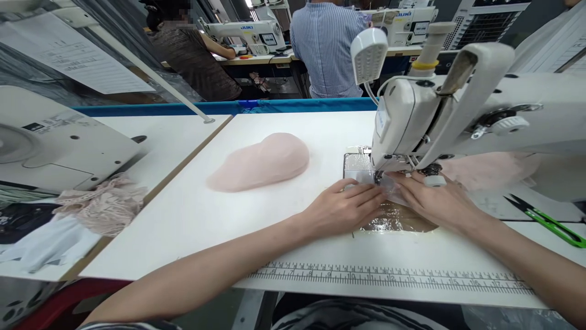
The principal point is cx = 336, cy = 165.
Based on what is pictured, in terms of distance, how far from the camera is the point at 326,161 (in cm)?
33.1

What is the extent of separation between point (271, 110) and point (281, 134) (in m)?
0.365

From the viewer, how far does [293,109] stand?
1.896 ft

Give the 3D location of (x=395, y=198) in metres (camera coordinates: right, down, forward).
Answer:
(0.103, 0.076, 0.255)

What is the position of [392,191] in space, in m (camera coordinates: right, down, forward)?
(0.107, 0.064, 0.277)

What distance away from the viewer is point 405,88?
10.8 cm

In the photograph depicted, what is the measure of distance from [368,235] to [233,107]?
72.7cm

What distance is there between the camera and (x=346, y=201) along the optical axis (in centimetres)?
20.1

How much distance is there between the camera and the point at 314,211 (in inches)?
8.15

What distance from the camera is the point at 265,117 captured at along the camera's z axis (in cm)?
47.0

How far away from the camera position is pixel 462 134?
114 mm

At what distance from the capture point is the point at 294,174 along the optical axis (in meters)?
0.295

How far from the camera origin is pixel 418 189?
214 millimetres

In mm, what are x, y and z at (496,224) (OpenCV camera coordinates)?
(199, 96, 181)
